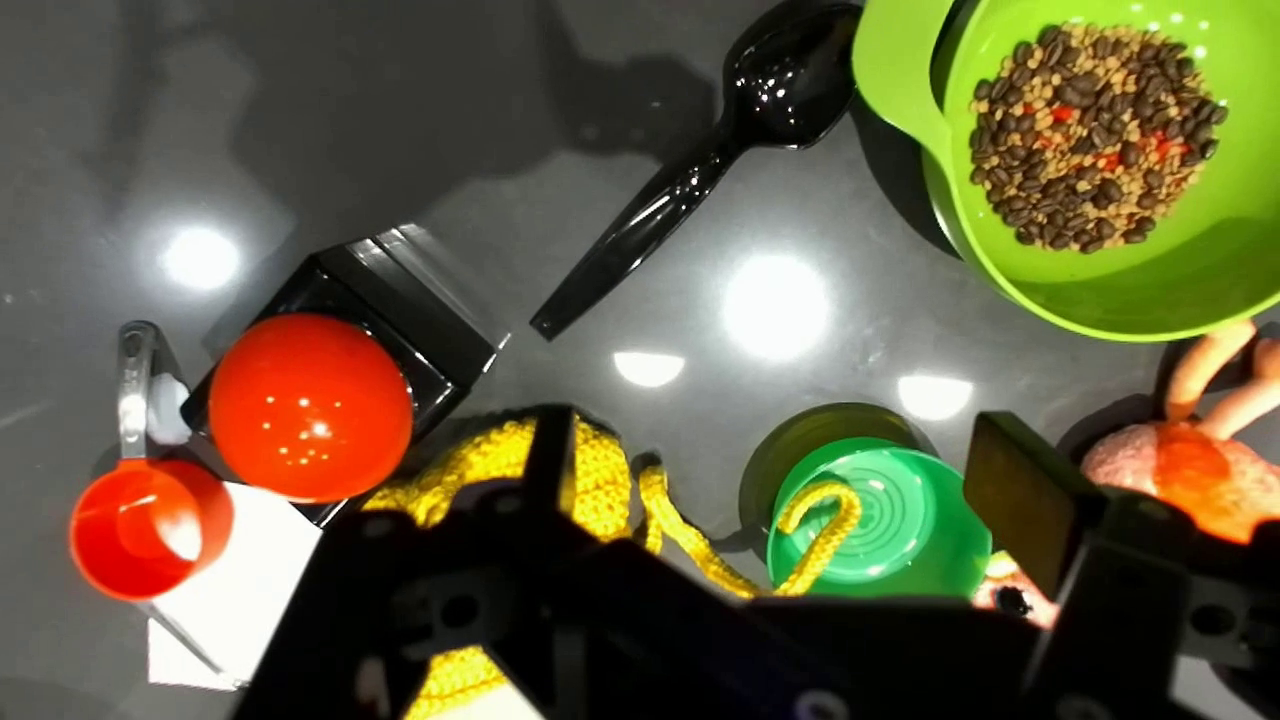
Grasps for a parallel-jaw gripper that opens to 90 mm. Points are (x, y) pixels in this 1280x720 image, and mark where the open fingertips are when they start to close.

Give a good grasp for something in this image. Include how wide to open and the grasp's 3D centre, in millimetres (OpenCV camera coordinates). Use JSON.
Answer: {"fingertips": [[666, 552], [710, 510]], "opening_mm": 38, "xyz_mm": [28, 102, 439]}

